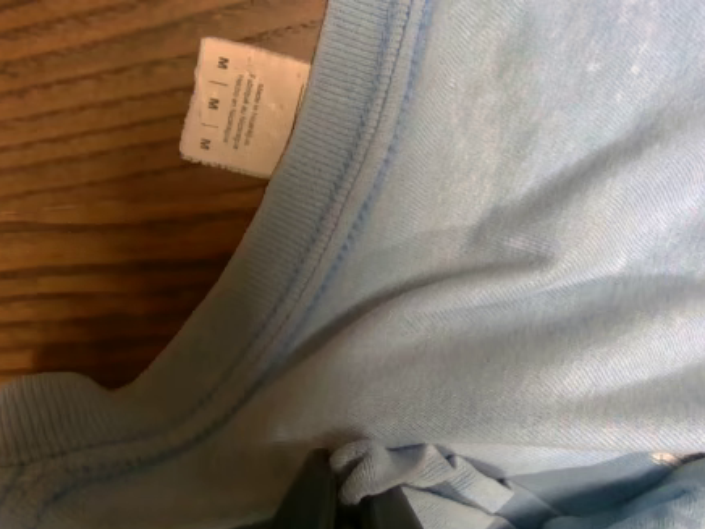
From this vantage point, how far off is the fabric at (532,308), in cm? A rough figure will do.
13 cm

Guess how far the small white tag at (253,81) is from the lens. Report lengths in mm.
114 mm

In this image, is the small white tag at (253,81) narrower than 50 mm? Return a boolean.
True

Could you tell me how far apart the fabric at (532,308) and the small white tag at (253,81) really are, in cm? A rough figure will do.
8 cm

